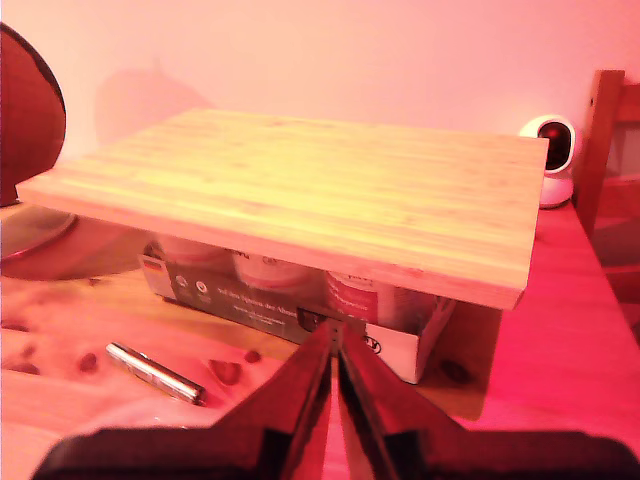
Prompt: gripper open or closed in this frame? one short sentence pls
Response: The gripper looks closed or very nearly so, with its fingertips together.

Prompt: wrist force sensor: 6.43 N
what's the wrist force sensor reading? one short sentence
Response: The wrist force sensor reads 6.43 N.

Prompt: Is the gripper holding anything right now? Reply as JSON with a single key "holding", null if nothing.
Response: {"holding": null}

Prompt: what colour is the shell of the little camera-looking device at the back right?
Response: white, with a pinkish tint

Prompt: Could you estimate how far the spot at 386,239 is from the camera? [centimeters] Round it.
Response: 33 cm

